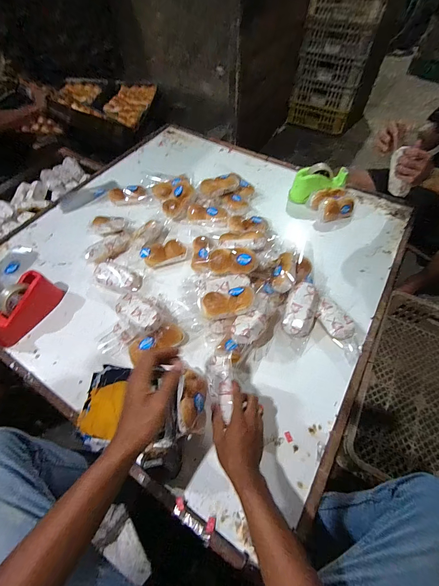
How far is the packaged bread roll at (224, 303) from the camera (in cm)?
66.5
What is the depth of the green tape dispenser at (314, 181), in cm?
101.6
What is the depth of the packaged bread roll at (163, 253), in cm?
85.9
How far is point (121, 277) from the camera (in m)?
0.786
